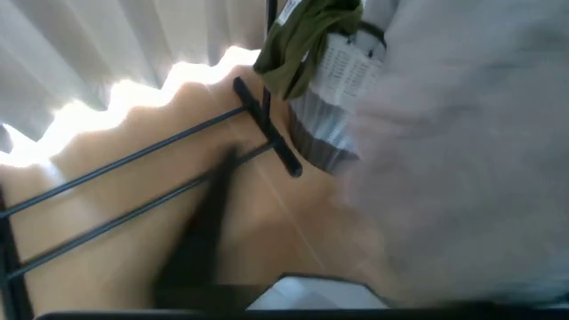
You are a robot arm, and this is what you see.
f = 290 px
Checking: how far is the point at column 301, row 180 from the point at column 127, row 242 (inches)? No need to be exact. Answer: ~19 inches
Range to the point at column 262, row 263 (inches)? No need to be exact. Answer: ~28 inches
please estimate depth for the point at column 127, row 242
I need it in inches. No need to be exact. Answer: ~29 inches
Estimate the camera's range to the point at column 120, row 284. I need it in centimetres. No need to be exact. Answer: ~69 centimetres
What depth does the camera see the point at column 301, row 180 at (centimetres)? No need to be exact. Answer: ~83 centimetres
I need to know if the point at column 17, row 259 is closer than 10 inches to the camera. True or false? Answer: false
